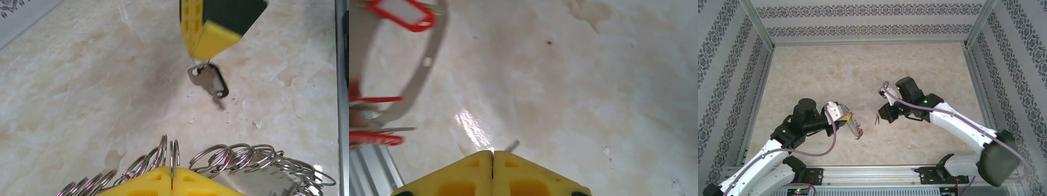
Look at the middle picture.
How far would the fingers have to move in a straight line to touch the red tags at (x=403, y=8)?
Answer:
111 millimetres, roughly.
